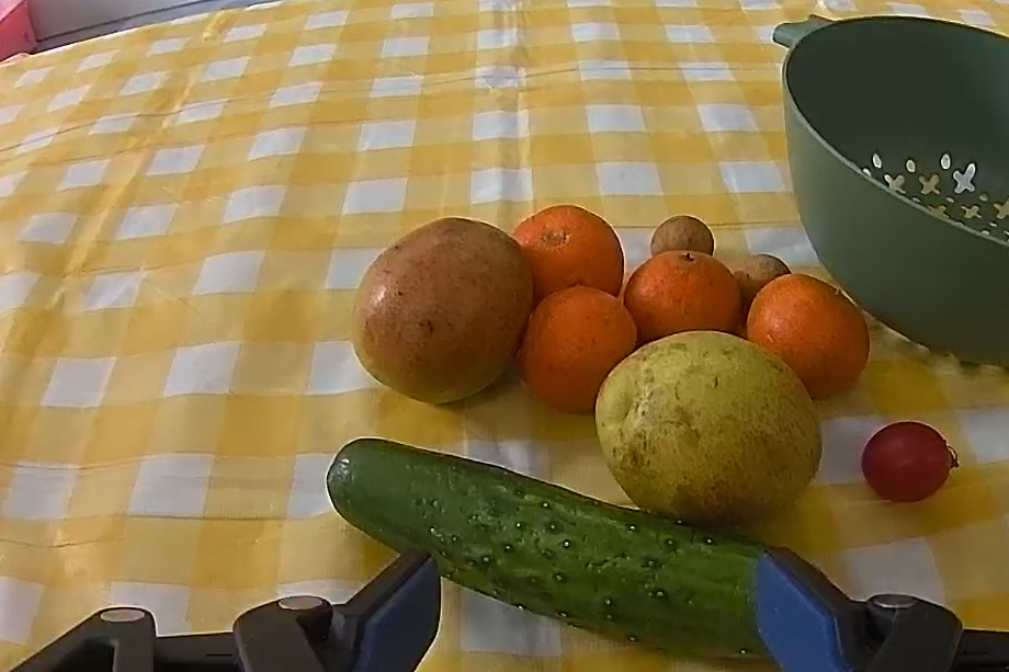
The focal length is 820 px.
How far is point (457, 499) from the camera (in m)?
0.23
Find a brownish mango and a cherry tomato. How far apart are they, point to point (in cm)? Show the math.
Brownish mango: at (442, 311), depth ≈ 26.0 cm
Cherry tomato: at (908, 459), depth ≈ 26.1 cm
Offset in the image plane ≈ 16.3 cm
Depth offset = 26.1 - 26.0 = 0.1 cm
Total distance = √(offset in the image plane² + depth offset²) = √(16.3² + 0.1²) = 16.3 cm
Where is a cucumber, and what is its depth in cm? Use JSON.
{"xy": [560, 550], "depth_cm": 22.1}
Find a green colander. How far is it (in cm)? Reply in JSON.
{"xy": [988, 211], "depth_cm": 38.6}
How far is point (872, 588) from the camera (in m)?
0.25
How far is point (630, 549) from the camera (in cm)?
22.1
